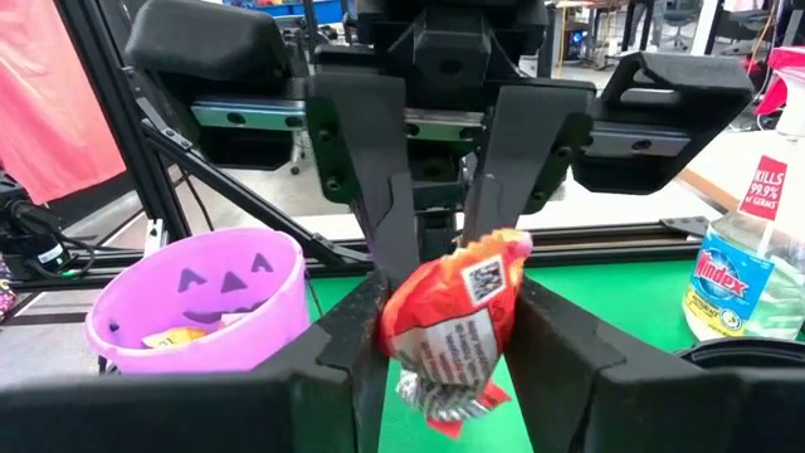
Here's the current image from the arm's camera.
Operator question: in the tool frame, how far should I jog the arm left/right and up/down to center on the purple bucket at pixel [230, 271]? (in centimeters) left: 19.8 and down: 14.8
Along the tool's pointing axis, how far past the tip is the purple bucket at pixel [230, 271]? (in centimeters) 30.1
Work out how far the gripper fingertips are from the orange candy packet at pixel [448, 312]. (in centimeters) 2.6
